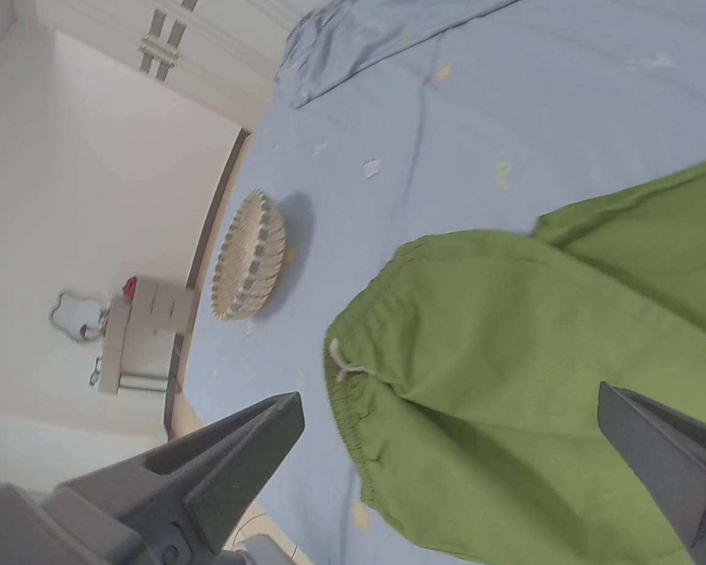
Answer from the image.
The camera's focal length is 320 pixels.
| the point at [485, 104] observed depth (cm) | 33.5 |
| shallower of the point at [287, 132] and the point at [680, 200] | point at [680, 200] |
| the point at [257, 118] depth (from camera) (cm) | 201.2 |
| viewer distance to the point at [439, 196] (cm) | 36.5 |
